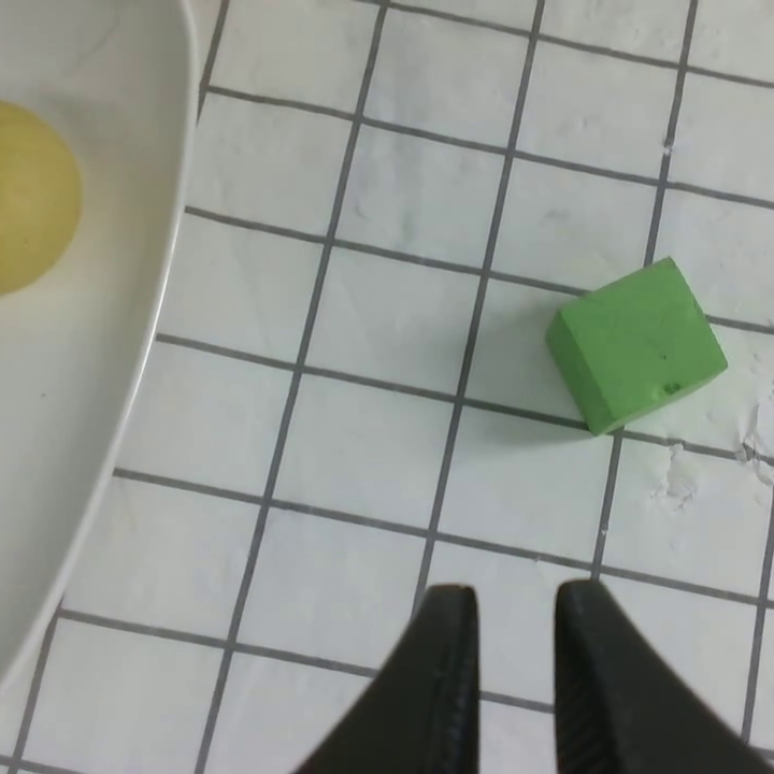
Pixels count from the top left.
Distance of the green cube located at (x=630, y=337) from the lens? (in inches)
10.0 in
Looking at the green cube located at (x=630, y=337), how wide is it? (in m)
0.042 m
